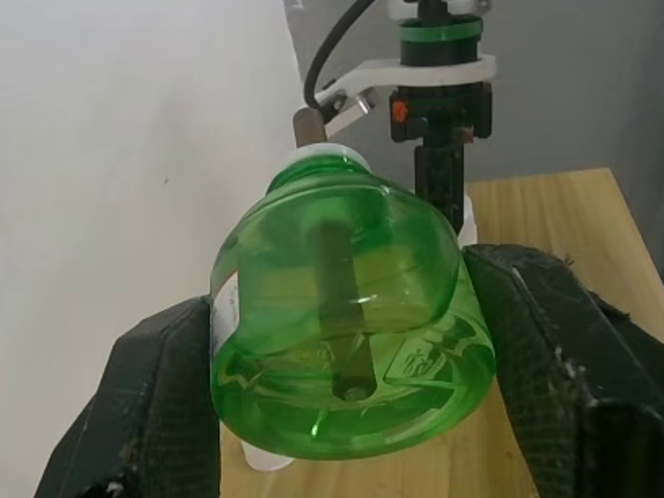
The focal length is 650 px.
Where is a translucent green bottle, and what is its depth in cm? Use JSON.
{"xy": [353, 353], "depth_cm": 9.4}
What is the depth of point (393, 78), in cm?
34.8
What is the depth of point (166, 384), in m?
0.08
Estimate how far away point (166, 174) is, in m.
0.44
